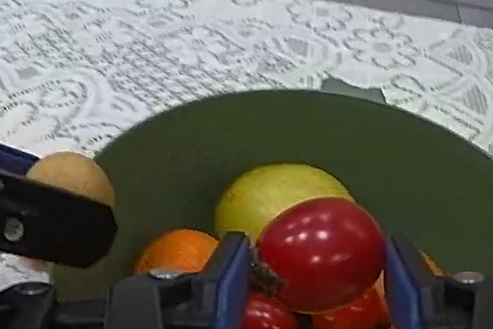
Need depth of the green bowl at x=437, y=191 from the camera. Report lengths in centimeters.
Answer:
29.0 centimeters
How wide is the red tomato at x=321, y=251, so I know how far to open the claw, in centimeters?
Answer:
2.9 centimeters
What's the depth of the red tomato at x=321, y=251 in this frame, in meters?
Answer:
0.141 meters
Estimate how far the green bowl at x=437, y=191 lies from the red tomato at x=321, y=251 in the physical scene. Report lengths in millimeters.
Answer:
160 millimeters
